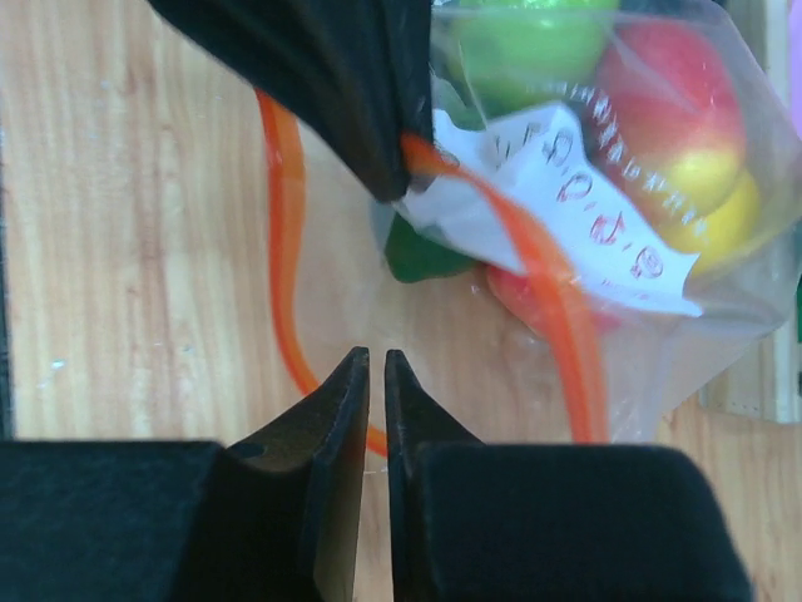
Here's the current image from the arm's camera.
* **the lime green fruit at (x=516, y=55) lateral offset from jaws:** 5.4 centimetres right
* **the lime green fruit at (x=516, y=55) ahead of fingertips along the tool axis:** 11.5 centimetres
